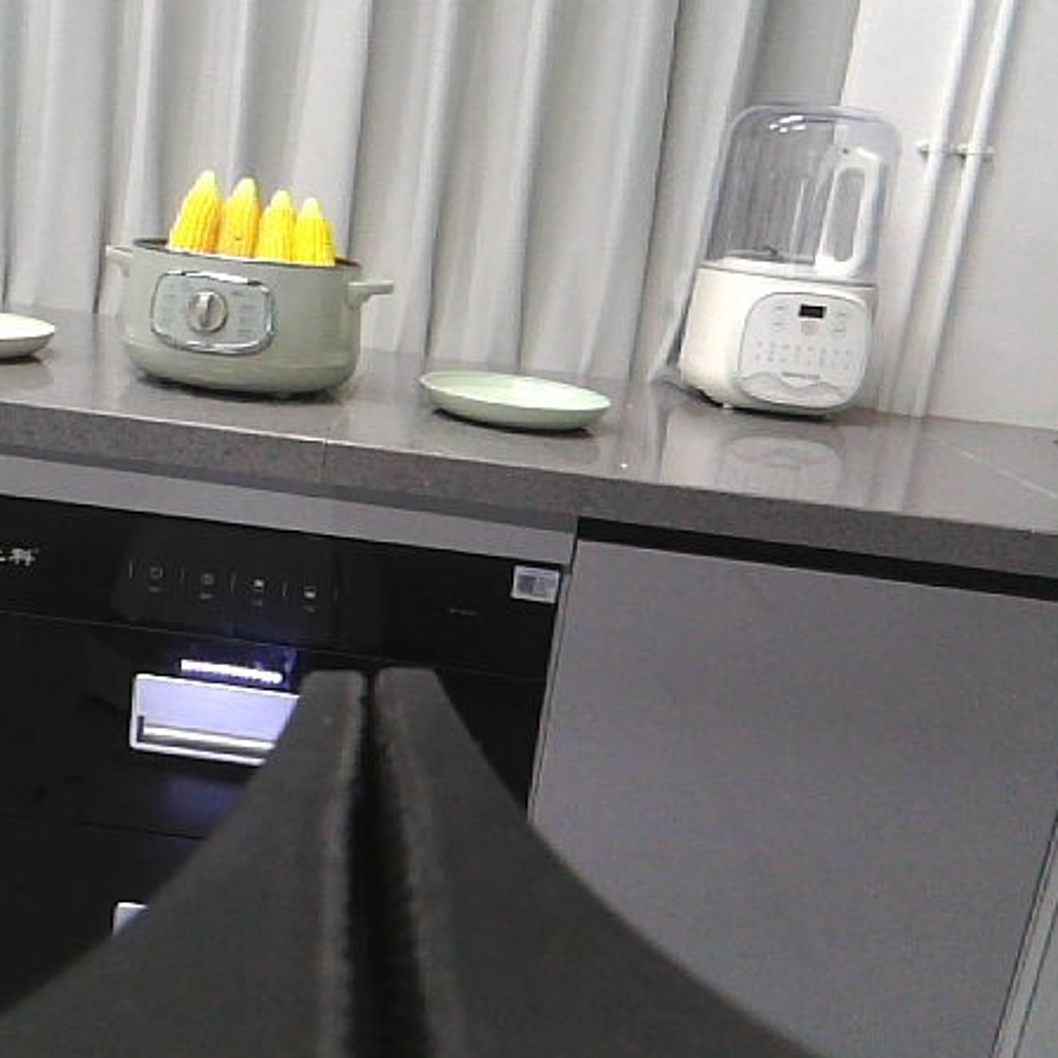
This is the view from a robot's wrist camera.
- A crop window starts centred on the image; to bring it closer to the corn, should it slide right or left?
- left
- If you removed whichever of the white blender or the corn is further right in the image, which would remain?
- the corn
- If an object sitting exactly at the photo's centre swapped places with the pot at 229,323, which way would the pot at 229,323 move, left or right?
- right
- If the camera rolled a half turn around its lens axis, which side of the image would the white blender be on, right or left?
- left
